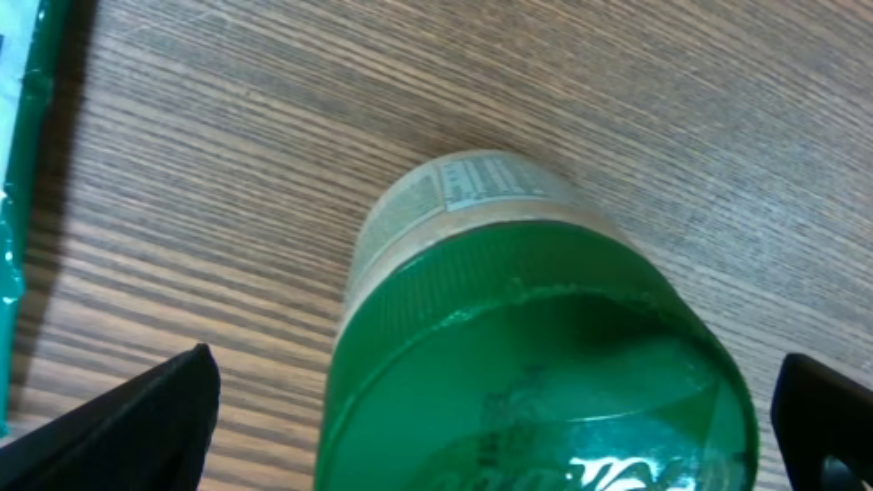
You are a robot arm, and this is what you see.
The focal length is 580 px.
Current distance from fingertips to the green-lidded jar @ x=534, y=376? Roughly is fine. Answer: 2cm
